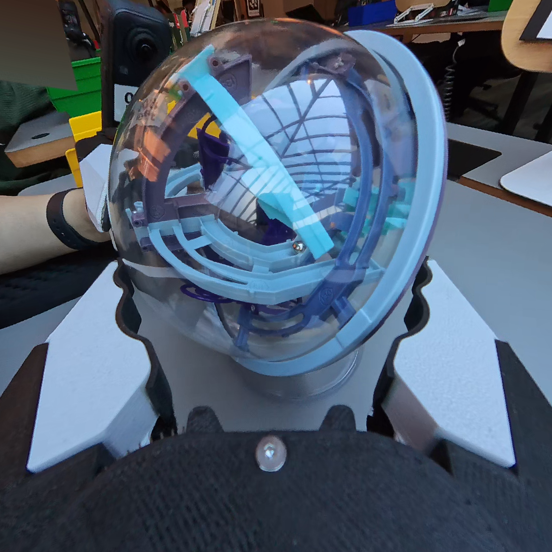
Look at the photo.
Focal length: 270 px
Guess how far pixel (x=199, y=217) is from the lens. (Unit: cm) Answer in JSON. -> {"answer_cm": 10.0}
Report the depth value at pixel (x=259, y=180). (Unit: cm) Answer in JSON. -> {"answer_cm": 9.2}
Pixel (x=266, y=22) to pixel (x=189, y=149), how far in cm? Answer in JSON. -> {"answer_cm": 5.6}
Between pixel (x=356, y=368) and pixel (x=232, y=345), which is nearer the lens? Answer in JSON. -> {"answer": "pixel (x=232, y=345)"}
How far is pixel (x=266, y=22) from where the picture was taken in cm? Answer in JSON. -> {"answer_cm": 9.7}
